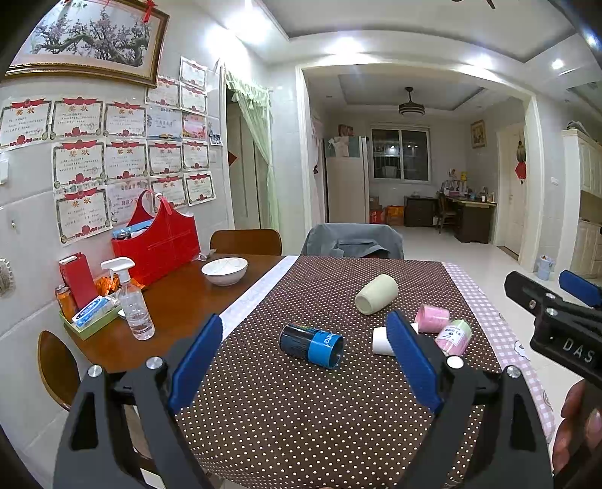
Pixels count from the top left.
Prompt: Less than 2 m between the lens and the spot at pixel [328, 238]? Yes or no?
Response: yes

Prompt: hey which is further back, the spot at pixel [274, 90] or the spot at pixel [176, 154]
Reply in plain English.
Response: Of the spot at pixel [274, 90] and the spot at pixel [176, 154], the more remote from the camera is the spot at pixel [274, 90].

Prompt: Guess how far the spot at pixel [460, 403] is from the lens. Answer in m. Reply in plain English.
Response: The camera sees the spot at pixel [460, 403] at a depth of 0.05 m.

